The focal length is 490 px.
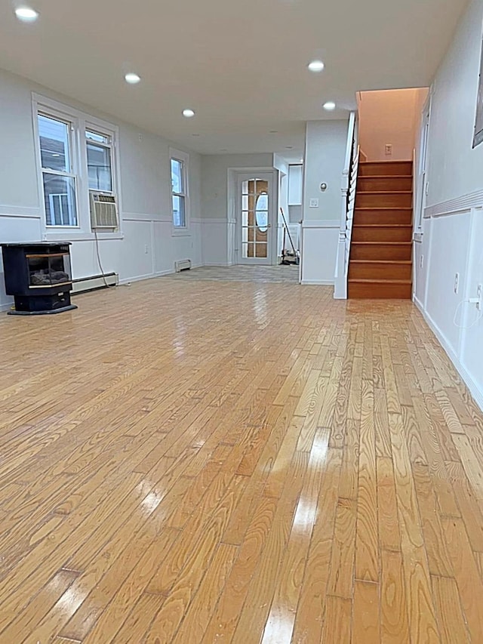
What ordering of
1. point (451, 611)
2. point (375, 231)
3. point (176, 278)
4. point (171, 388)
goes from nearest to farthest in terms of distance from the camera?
point (451, 611), point (171, 388), point (375, 231), point (176, 278)

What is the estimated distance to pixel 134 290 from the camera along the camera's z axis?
22.7 ft

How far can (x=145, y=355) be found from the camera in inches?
134

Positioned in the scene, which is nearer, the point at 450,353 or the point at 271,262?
the point at 450,353

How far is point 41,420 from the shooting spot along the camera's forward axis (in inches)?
89.4

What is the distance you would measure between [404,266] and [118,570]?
219 inches

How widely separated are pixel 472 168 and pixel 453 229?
0.54 meters

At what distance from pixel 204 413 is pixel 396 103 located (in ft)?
26.1

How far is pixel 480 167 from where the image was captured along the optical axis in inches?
108

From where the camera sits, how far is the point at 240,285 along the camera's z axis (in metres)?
7.48

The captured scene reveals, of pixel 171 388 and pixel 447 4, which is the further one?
pixel 447 4

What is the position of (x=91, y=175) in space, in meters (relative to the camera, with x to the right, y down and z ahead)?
(-2.05, -2.00, 6.73)

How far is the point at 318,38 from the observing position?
4.14 m

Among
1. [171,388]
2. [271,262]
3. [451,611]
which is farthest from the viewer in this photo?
[271,262]

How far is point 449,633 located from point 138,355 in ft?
8.63

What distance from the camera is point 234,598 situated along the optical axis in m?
1.19

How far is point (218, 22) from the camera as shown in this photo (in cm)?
381

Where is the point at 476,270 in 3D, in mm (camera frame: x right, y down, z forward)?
(1284, -280, 2686)

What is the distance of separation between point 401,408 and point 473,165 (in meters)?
1.56

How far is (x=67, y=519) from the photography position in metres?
1.51

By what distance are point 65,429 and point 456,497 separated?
5.20ft

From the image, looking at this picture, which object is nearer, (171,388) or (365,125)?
(171,388)

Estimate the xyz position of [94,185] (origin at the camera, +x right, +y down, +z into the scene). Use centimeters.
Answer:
(-203, -189, 680)
